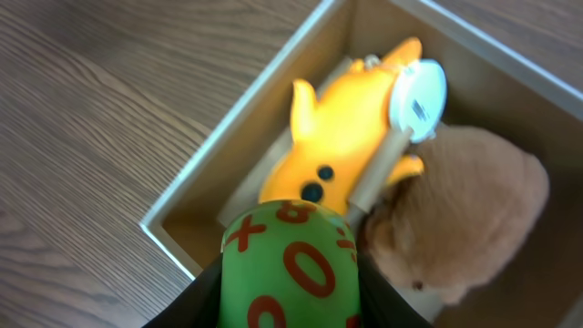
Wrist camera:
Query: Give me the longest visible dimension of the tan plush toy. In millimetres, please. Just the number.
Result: 99
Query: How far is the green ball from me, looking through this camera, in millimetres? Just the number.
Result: 68
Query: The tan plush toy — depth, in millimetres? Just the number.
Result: 151
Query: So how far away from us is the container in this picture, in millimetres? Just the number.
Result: 164
